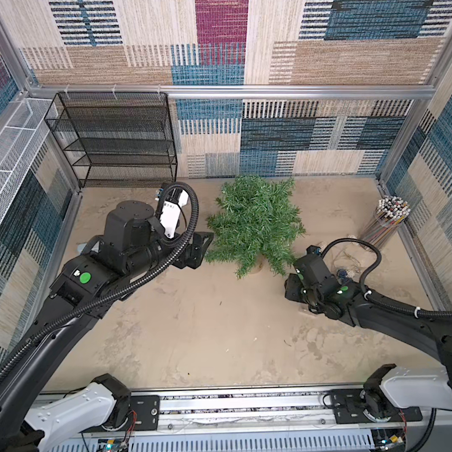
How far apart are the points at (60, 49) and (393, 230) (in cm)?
106.8
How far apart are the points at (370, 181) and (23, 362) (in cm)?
121.8
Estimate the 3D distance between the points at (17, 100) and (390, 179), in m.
1.294
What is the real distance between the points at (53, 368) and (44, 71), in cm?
84.1
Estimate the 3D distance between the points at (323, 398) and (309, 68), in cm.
87.8
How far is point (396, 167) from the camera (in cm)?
119.2
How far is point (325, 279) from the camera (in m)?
0.691
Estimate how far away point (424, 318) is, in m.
0.507
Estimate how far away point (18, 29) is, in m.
0.833
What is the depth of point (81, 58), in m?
0.896
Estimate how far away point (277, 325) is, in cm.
88.2
